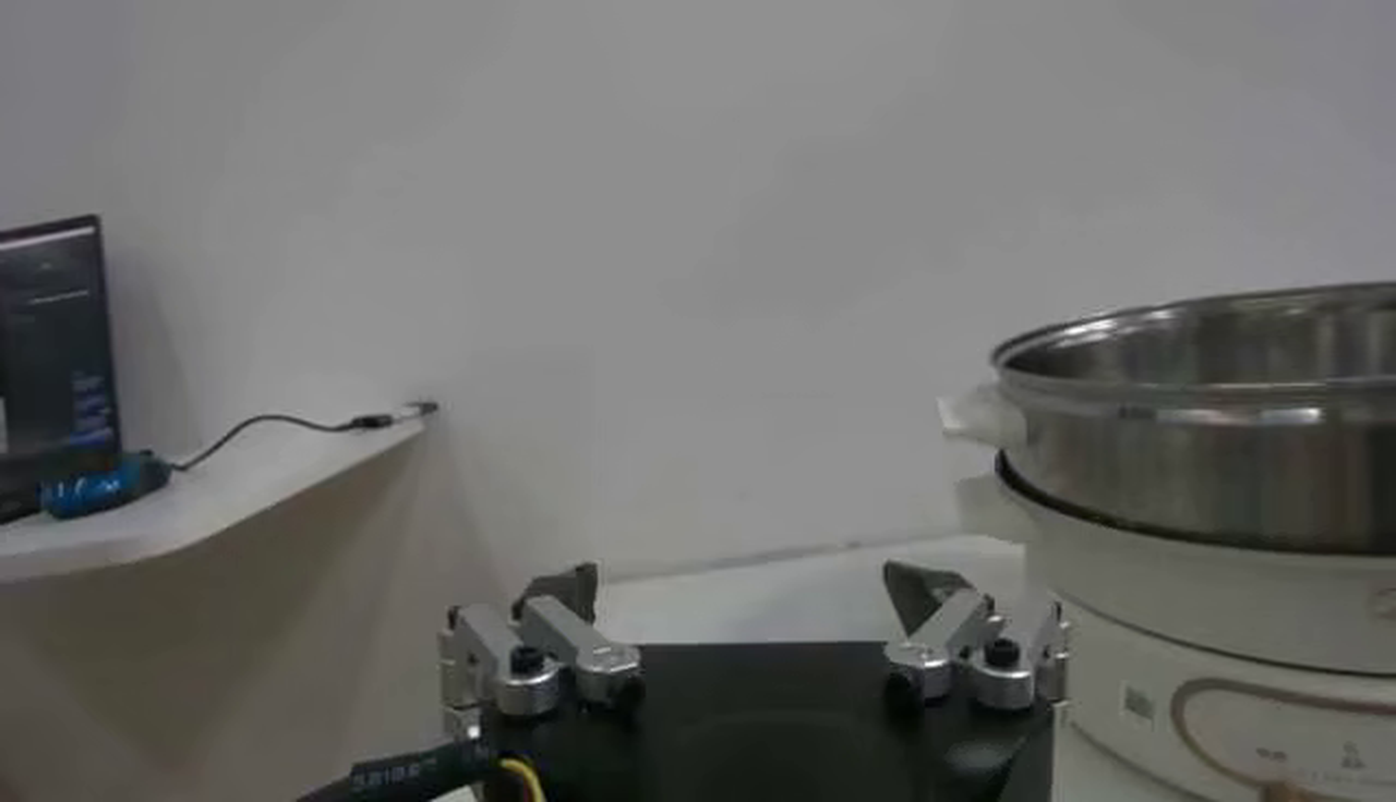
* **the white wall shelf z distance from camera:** 58.0 cm.
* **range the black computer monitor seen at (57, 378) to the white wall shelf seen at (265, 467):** 32.9 cm.
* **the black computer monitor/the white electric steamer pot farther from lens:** The black computer monitor.
